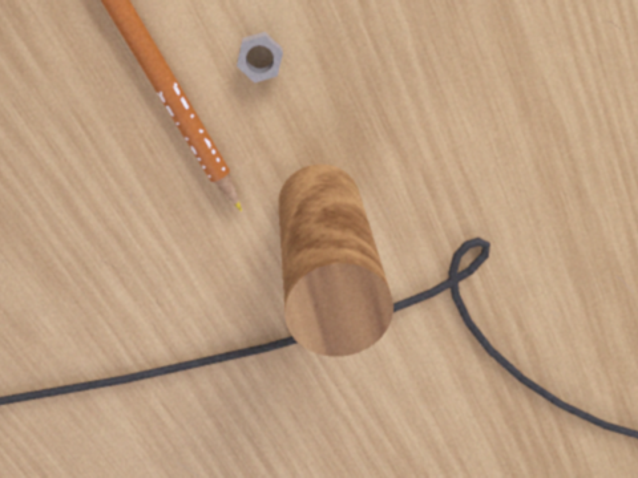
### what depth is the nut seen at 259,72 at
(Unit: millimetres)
approximately 238 mm

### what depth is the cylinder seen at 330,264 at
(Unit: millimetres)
approximately 195 mm

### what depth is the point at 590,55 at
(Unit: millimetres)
approximately 249 mm

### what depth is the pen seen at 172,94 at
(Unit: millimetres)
approximately 237 mm

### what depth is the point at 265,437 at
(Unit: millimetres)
approximately 308 mm

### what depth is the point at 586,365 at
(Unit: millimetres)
approximately 304 mm

